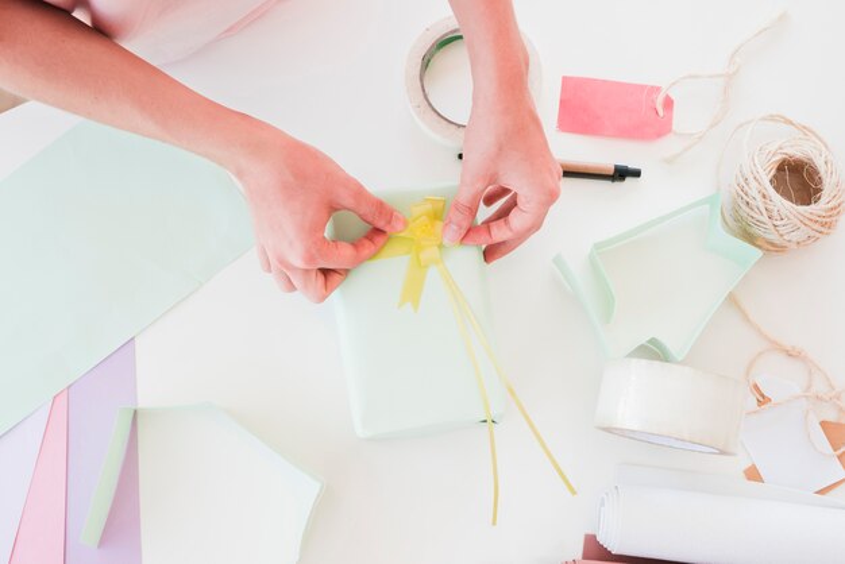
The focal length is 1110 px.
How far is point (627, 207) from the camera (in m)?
0.884
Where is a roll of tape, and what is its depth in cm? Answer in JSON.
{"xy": [671, 405], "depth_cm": 78.3}
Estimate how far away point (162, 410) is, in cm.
83.3
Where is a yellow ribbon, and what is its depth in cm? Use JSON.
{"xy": [412, 294], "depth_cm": 79.1}
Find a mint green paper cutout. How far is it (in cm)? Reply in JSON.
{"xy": [660, 279], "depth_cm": 86.2}
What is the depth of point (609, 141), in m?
0.891
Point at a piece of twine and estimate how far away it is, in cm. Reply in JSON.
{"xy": [724, 95], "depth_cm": 90.0}
